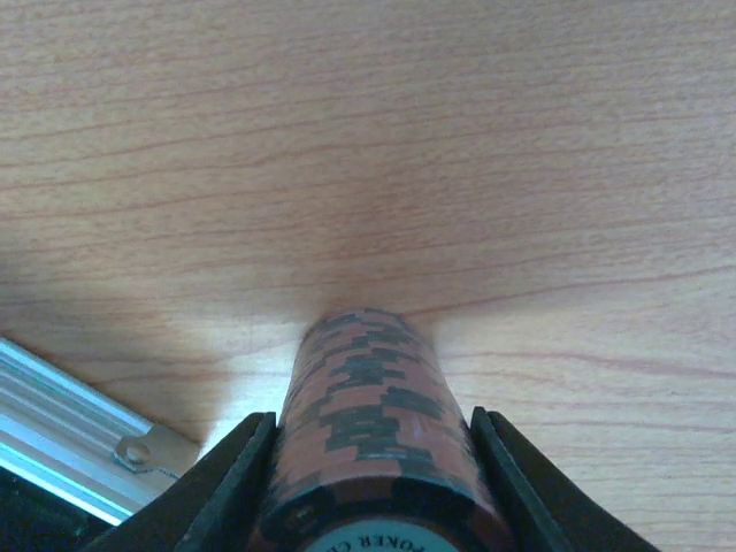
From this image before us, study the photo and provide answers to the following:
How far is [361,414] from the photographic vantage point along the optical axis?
77 millimetres

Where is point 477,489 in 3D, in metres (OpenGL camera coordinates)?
(0.016, -0.032, -0.067)

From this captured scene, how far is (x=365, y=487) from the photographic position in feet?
0.206

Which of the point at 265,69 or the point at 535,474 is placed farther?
the point at 265,69

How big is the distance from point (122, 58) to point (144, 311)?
0.211 ft

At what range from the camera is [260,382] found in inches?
5.01

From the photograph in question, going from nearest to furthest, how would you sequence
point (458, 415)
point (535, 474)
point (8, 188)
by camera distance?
point (535, 474) → point (458, 415) → point (8, 188)

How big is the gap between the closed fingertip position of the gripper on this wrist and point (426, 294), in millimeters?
42

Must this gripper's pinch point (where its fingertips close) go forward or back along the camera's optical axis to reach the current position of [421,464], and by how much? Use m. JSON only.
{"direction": "back", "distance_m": 0.029}

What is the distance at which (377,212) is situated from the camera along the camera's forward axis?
11.7 cm

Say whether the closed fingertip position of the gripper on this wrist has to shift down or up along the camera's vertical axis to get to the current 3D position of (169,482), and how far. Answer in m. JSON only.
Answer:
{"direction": "down", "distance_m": 0.018}

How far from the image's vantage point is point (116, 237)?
118 mm

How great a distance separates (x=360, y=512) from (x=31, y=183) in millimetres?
115

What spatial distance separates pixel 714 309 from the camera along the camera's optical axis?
124 mm

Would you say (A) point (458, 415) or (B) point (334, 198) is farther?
(B) point (334, 198)

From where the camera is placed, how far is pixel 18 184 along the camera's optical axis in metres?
0.115

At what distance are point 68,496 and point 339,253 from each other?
0.082 metres

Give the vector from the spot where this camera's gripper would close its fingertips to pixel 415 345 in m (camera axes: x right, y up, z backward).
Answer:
(0.011, 0.016, -0.019)

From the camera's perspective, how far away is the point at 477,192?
0.117 m

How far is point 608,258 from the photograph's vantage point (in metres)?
0.121

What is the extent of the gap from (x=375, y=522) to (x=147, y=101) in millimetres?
107

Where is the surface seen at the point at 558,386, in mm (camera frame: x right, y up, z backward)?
(54, -32, -129)

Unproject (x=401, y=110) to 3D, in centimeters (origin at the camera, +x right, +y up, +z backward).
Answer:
(0.8, 4.1, -11.2)

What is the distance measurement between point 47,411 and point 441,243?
10.7cm

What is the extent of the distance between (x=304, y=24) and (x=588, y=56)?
0.070 meters

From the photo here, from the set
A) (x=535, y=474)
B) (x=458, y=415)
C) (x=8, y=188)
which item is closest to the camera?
(x=535, y=474)
